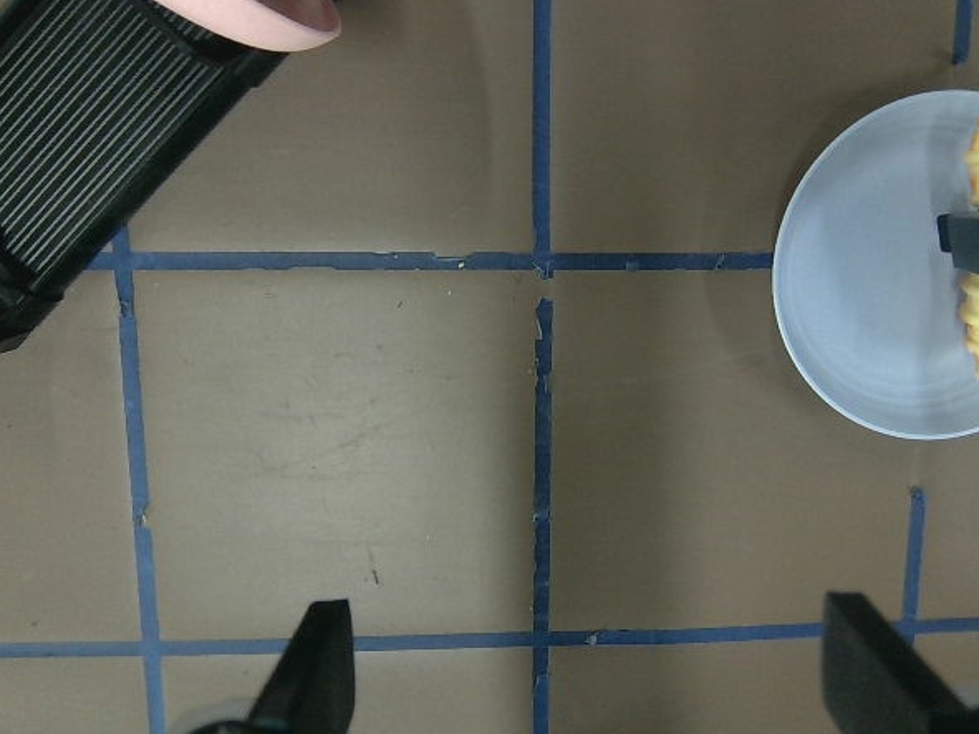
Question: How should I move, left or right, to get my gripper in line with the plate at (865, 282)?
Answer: Right.

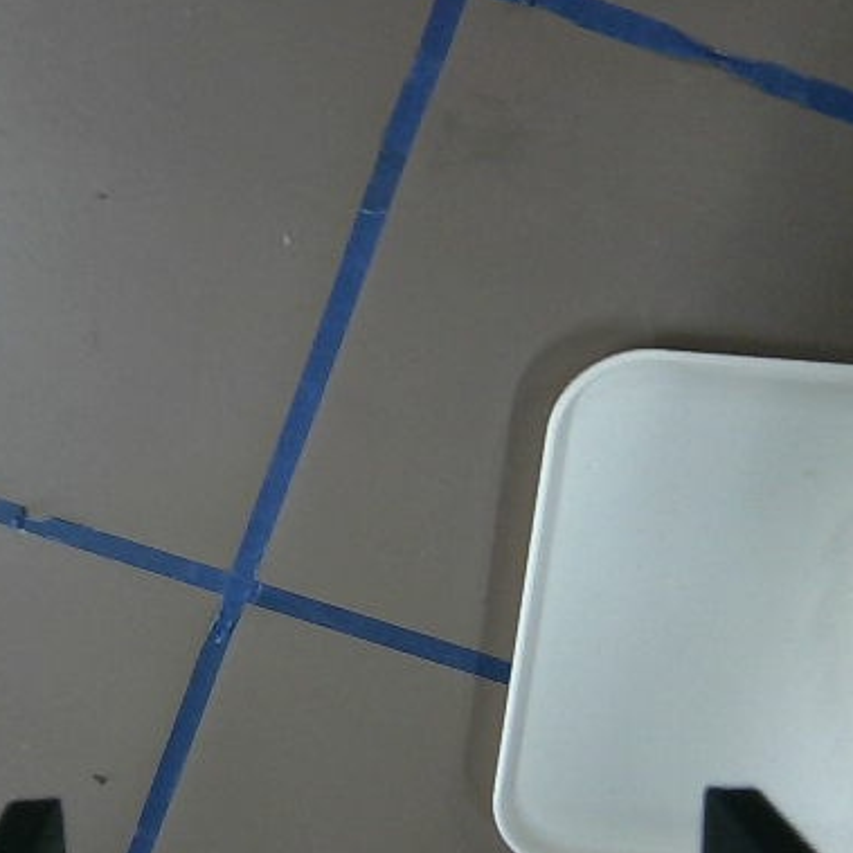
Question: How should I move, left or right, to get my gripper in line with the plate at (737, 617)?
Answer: Right.

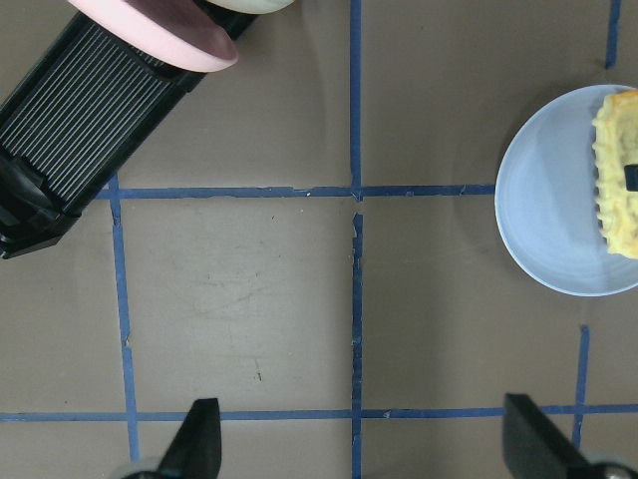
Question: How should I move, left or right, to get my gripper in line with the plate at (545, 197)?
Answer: Right.

